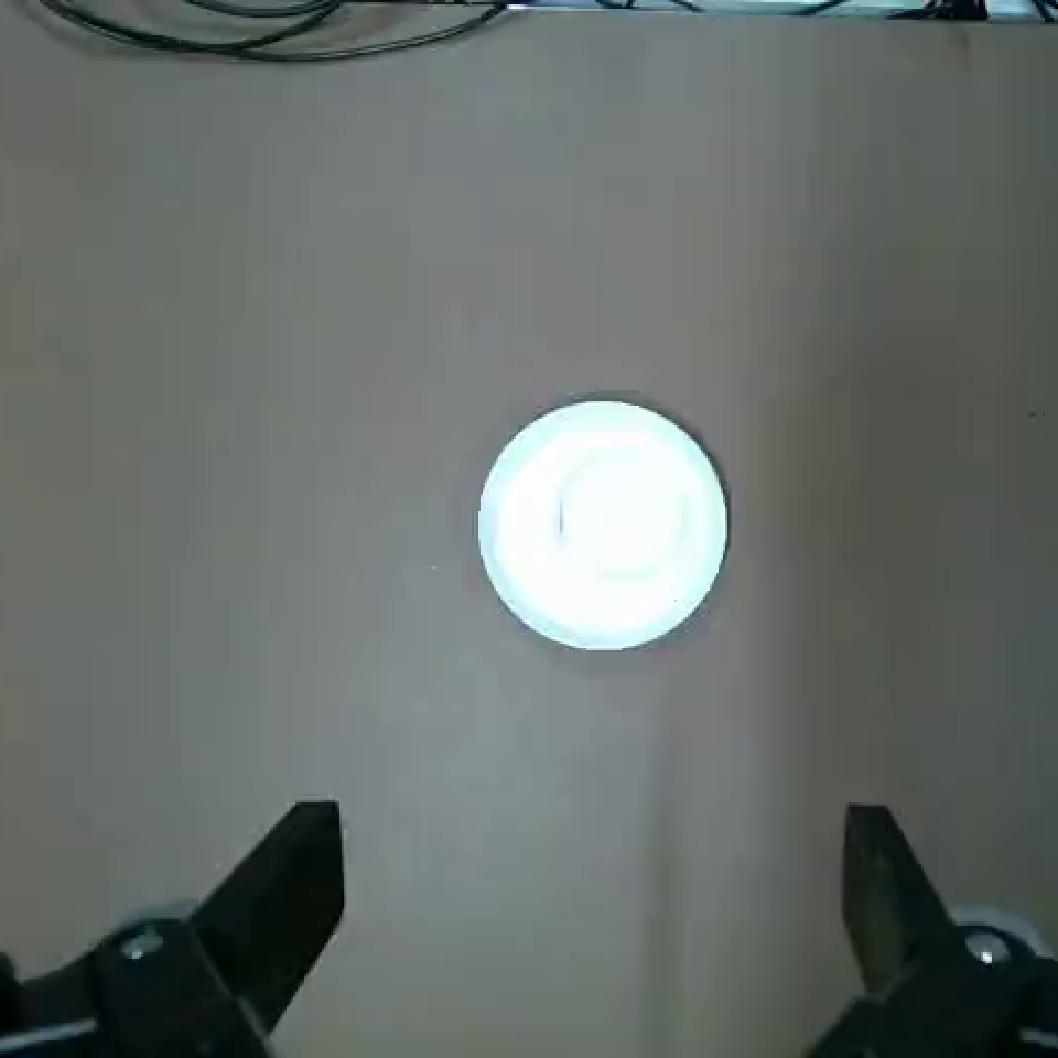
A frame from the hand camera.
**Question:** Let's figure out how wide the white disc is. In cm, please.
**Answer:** 18.5 centimetres

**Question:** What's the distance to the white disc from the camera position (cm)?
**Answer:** 65.0 centimetres

